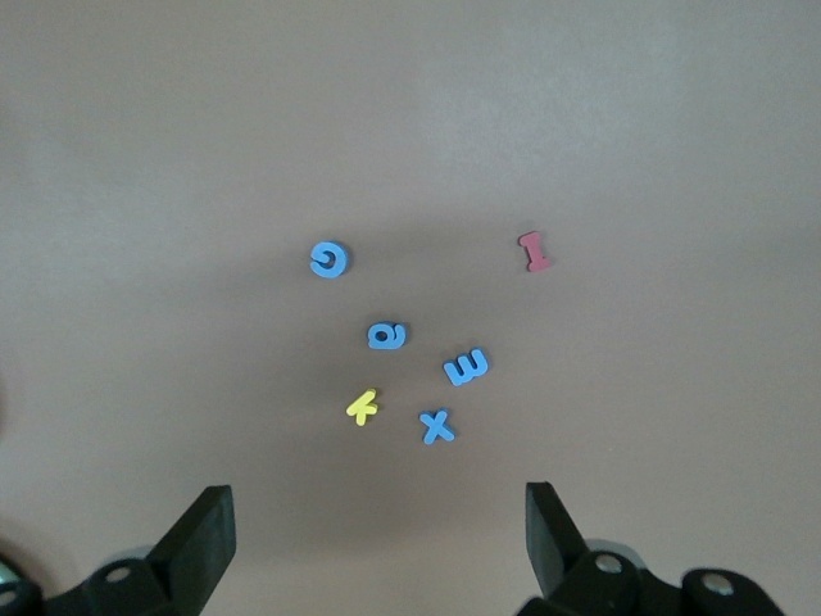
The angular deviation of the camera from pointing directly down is 16 deg.
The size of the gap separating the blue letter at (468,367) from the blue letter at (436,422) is 1 inch.
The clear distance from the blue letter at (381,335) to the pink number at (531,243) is 5 inches.
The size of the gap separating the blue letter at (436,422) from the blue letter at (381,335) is 3 inches.
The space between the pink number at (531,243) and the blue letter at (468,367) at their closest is 3 inches.
